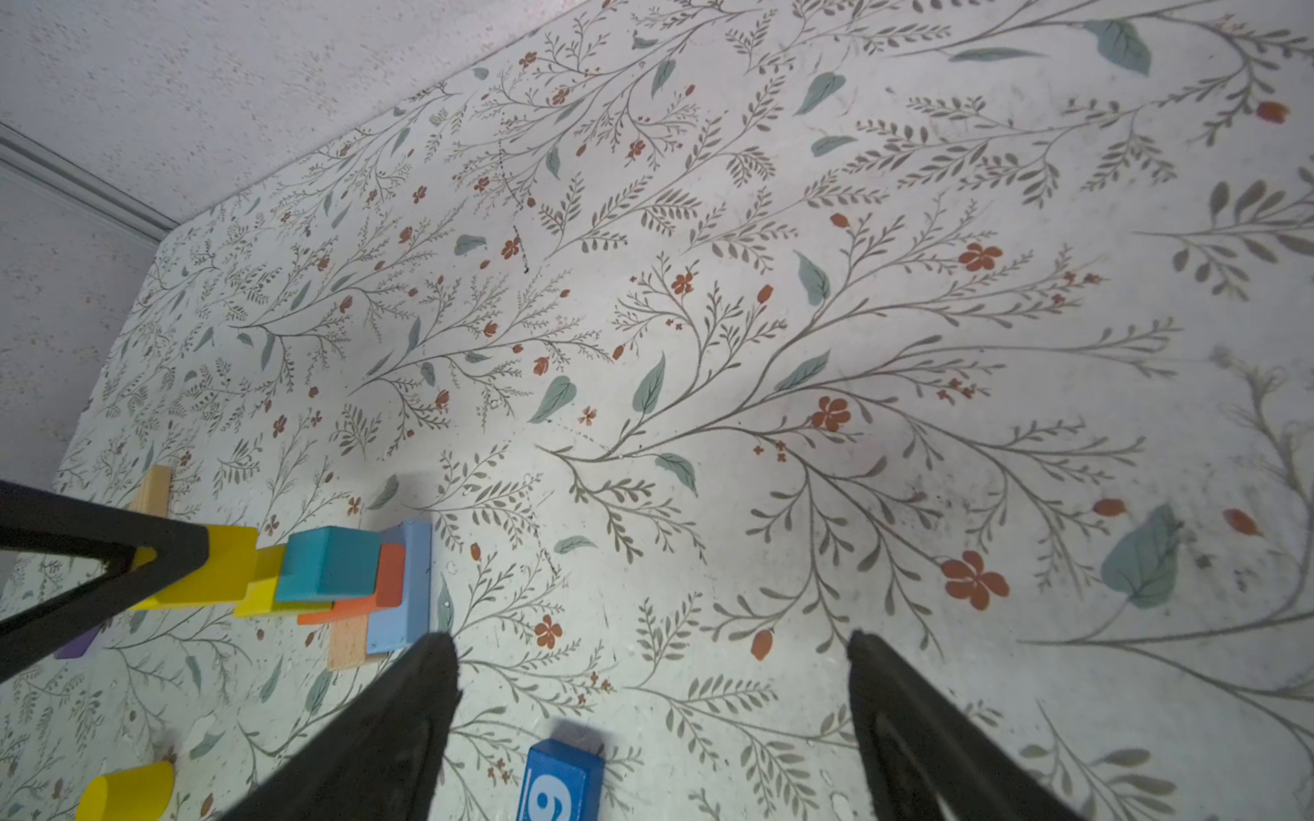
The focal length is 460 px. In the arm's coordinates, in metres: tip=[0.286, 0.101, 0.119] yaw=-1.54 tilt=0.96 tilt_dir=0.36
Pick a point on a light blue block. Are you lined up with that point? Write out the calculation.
Light blue block: at (330, 559)
Going straight down, the gripper lands at: (759, 640)
Gap right in the picture ~ -0.184 m
Gap up in the picture ~ 0.032 m
Picture right, in the arm's axes = (cos(yaw), sin(yaw)) = (cos(-1.54), sin(-1.54)) = (0.031, -1.000)
Picture up, in the arm's axes = (-sin(yaw), cos(yaw)) = (1.000, 0.031)
Move = gap right * picture right + gap up * picture up = -0.184 * (0.031, -1.000) + 0.032 * (1.000, 0.031) = (0.026, 0.185) m
New position = tip + move = (0.286, 0.101) + (0.026, 0.185) = (0.312, 0.286) m
Length of the move = sqrt(0.026**2 + 0.185**2) = 0.187 m
Lined up (within 0.02 m)? 0.187 >= 0.02, so no
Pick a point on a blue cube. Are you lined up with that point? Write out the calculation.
Blue cube: at (563, 771)
Going straight down, the gripper lands at: (759, 640)
Gap right in the picture ~ -0.079 m
Gap up in the picture ~ -0.045 m
Picture right, in the arm's axes = (cos(yaw), sin(yaw)) = (cos(-1.54), sin(-1.54)) = (0.031, -1.000)
Picture up, in the arm's axes = (-sin(yaw), cos(yaw)) = (1.000, 0.031)
Move = gap right * picture right + gap up * picture up = -0.079 * (0.031, -1.000) + (-0.045) * (1.000, 0.031) = (-0.047, 0.078) m
New position = tip + move = (0.286, 0.101) + (-0.047, 0.078) = (0.239, 0.179) m
Length of the move = sqrt((-0.047)**2 + 0.078**2) = 0.091 m
Lined up (within 0.02 m)? 0.091 >= 0.02, so no
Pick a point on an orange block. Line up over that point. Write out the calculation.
Orange block: at (385, 596)
Going straight down, the gripper lands at: (759, 640)
Gap right in the picture ~ -0.185 m
Gap up in the picture ~ 0.018 m
Picture right, in the arm's axes = (cos(yaw), sin(yaw)) = (cos(-1.54), sin(-1.54)) = (0.031, -1.000)
Picture up, in the arm's axes = (-sin(yaw), cos(yaw)) = (1.000, 0.031)
Move = gap right * picture right + gap up * picture up = -0.185 * (0.031, -1.000) + 0.018 * (1.000, 0.031) = (0.012, 0.186) m
New position = tip + move = (0.286, 0.101) + (0.012, 0.186) = (0.298, 0.287) m
Length of the move = sqrt(0.012**2 + 0.186**2) = 0.186 m
Lined up to begin with (within 0.02 m)? 0.186 >= 0.02, so no
